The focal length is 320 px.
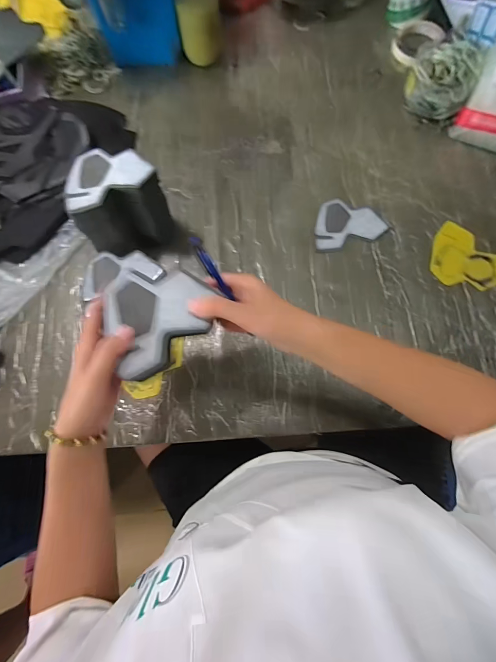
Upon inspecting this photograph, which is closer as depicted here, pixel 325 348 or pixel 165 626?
pixel 165 626

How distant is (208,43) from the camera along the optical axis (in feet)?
1.970

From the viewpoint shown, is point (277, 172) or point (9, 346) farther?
point (277, 172)

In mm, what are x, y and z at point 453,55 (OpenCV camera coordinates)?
(341, -459, 533)

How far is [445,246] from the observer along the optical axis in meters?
0.526

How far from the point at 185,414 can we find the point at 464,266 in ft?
1.632

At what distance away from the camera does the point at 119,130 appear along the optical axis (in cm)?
61.0

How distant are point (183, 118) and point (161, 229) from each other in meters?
0.271

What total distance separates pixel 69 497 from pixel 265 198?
0.516m

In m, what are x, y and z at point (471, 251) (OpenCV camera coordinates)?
(0.363, -0.129, 0.519)

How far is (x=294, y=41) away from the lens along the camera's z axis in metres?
0.646

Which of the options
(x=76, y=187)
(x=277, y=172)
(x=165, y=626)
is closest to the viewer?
(x=165, y=626)

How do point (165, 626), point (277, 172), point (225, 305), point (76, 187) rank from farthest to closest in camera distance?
point (277, 172)
point (76, 187)
point (225, 305)
point (165, 626)

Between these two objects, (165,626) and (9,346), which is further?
(9,346)

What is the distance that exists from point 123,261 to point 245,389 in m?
0.266

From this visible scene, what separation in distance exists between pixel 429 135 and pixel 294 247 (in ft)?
1.105

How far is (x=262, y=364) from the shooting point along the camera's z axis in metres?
0.486

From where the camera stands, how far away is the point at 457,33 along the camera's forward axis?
55.2cm

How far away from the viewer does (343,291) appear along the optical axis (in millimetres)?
514

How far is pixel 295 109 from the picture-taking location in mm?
612

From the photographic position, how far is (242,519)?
0.278m

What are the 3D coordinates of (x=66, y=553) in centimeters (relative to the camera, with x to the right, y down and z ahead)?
(-18.1, 22.2, 32.0)

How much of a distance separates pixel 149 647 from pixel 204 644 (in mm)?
41
